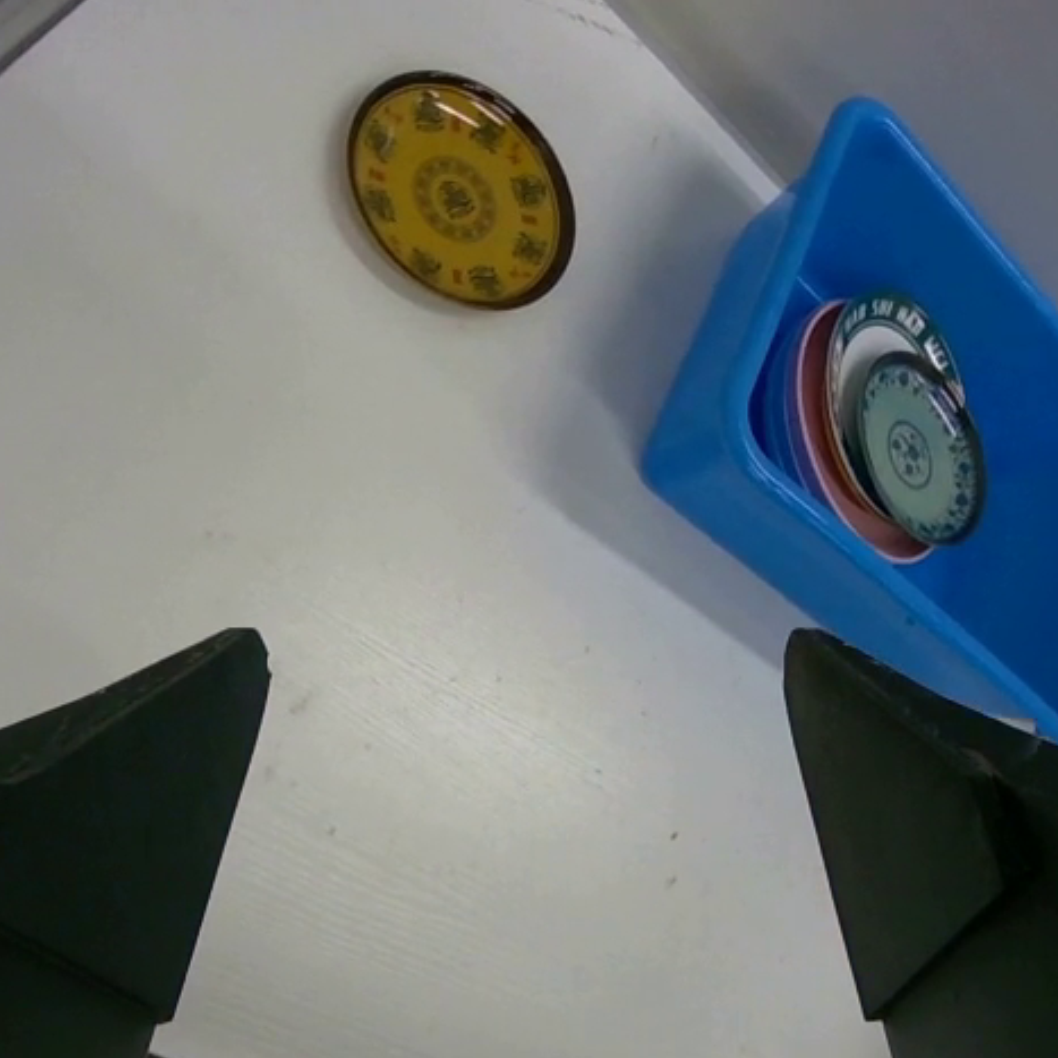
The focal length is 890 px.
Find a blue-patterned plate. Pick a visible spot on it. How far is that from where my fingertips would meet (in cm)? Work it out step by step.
Where the fingertips would meet: pixel (536, 646), depth ≈ 14.9 cm
Blue-patterned plate: pixel (916, 429), depth ≈ 67.1 cm
Forward = object depth - fingertip depth = 67.1 - 14.9 = 52.2 cm
Right of the fingertips ≈ 26.8 cm
Down from the fingertips ≈ -10.7 cm
Total distance = √(forward² + right² + down²) = √(52.2² + 26.8² + (-10.7)²) = 59.6 cm
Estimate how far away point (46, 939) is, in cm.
8.5
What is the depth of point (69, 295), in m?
0.413
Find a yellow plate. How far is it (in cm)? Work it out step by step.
Pixel: (458, 184)
Edge pixels: (367, 97), (554, 284)
Size in pixels = √((554 - 367)² + (284 - 97)²) = 264 px
Actual size ≈ 14.9 cm
Distance = focal length · actual size / size in pixels = 890 · 14.9 / 264 = 50.2 cm
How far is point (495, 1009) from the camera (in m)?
0.472
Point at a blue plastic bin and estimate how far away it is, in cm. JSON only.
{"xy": [1007, 621], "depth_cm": 69.1}
